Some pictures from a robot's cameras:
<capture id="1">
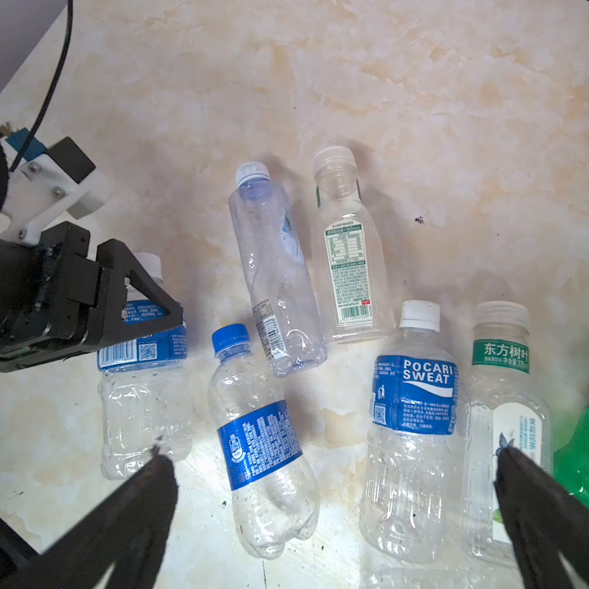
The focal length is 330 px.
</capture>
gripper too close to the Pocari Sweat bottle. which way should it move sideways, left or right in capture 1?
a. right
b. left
b
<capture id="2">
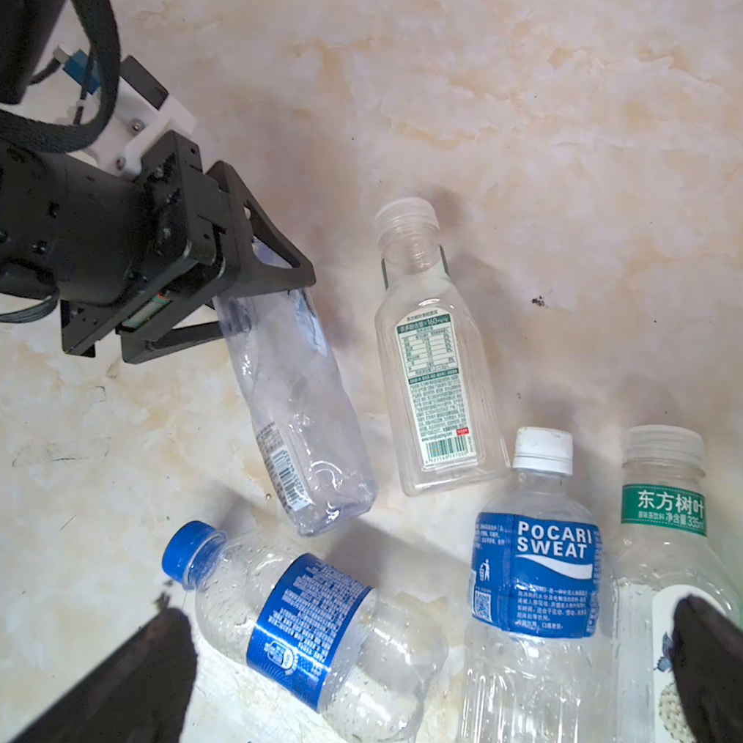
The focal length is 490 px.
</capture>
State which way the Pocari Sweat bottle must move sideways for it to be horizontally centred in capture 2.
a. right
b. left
b
